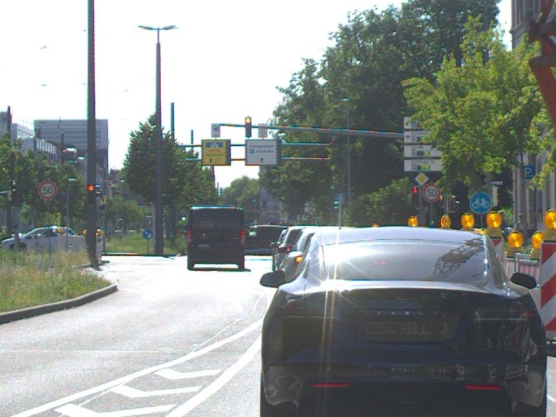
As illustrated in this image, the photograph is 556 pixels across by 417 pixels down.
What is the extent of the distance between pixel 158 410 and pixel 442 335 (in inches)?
141

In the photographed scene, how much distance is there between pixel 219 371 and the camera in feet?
71.0

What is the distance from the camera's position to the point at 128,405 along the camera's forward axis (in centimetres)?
1768

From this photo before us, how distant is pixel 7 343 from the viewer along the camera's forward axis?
85.0ft

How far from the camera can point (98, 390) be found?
19072 millimetres

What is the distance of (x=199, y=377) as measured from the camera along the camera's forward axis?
820 inches

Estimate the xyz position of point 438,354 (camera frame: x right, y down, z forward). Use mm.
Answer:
(1028, 930, 13988)

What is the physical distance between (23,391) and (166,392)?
1.23 metres

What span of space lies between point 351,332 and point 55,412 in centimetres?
349

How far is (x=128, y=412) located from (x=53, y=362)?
5.50 meters

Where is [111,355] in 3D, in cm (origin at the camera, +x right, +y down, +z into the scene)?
(-180, 158, 2371)

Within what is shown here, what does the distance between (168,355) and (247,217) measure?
52472 mm

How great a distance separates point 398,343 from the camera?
1418cm

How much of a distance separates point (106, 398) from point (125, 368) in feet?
10.7

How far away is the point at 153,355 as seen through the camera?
24.0 m

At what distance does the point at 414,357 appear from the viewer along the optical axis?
14.1 meters

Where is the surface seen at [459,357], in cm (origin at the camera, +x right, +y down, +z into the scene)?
(116, 94, 1397)

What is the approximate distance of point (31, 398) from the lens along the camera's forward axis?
18.1 metres
